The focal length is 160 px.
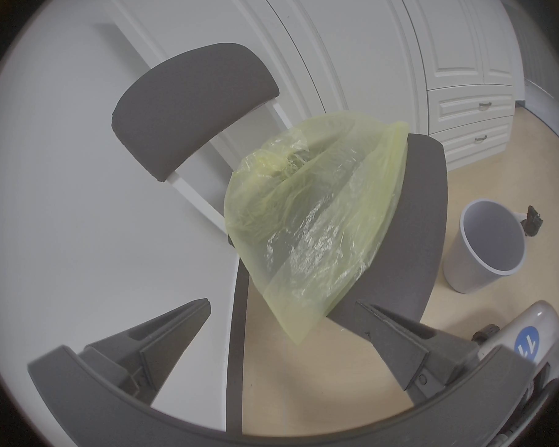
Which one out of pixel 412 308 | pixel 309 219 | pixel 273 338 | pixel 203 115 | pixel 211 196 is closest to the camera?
pixel 412 308

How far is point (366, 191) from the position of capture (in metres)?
0.167

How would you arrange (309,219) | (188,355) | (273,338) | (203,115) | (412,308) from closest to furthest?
(412,308) < (309,219) < (203,115) < (188,355) < (273,338)

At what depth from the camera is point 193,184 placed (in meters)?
0.651

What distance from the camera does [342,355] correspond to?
1.333 ft

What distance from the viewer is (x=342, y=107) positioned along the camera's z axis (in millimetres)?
421

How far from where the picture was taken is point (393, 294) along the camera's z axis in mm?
124

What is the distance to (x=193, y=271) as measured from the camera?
53.3 cm

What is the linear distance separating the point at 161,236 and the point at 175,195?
0.181 meters

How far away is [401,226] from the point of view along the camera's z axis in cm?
15.6

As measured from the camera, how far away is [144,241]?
404 mm

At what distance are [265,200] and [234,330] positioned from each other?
0.607 m

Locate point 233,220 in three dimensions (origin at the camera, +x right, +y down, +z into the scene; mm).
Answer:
(-70, -5, 240)

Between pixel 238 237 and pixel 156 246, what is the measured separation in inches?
15.98

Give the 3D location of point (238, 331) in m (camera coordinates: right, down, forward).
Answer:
(-0.179, 0.467, 0.599)

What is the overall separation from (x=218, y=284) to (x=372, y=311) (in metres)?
0.648

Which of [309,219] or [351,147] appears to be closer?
[309,219]

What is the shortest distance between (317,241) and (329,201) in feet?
0.192

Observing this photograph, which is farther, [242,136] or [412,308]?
[242,136]

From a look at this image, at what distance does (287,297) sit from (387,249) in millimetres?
119

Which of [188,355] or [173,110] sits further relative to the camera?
[188,355]

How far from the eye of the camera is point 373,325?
0.217ft

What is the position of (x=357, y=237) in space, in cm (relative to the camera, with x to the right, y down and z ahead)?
(7.7, 1.3, 14.7)
